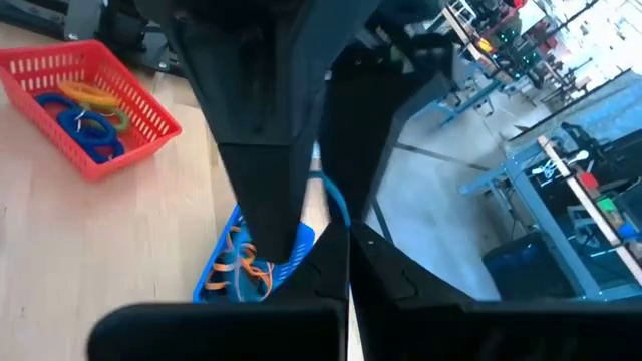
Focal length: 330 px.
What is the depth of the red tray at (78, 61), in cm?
38.4
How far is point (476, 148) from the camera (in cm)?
391.0
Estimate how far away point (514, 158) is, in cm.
276.3
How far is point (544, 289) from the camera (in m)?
2.295
